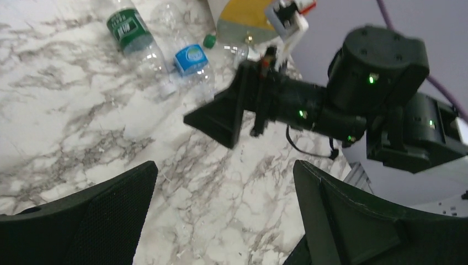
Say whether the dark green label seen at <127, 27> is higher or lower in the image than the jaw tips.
higher
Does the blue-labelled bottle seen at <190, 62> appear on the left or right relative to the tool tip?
left
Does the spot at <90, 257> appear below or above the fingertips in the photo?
below
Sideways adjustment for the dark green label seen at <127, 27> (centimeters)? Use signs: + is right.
-18.0
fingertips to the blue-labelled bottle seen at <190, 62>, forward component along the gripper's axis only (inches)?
13.5
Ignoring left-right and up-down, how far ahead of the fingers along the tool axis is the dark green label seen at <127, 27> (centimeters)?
33.3
